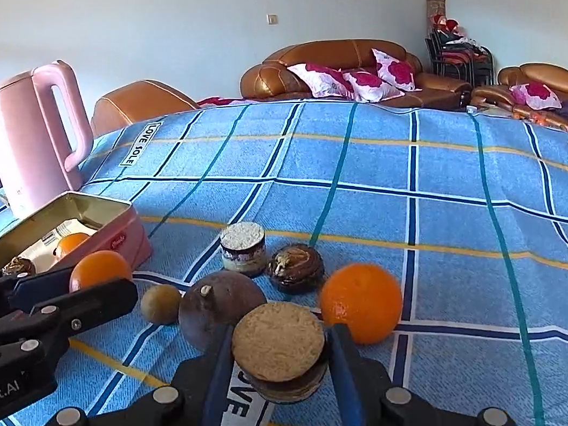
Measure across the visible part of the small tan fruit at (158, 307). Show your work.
Physical size ≈ 2.6 cm
Edges: (156, 324), (163, 284)
Size in the image = √((163 - 156)² + (324 - 284)²) = 41 px
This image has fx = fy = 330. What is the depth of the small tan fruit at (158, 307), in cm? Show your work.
Distance = focal length × physical size / size in the image = 330 × 2.6 / 41 = 20.9 cm
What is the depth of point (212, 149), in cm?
40.9
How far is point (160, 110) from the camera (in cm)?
111.7
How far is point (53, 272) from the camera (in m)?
0.148
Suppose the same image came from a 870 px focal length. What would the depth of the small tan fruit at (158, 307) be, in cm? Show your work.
Distance = focal length × physical size / size in the image = 870 × 2.6 / 41 = 55.2 cm
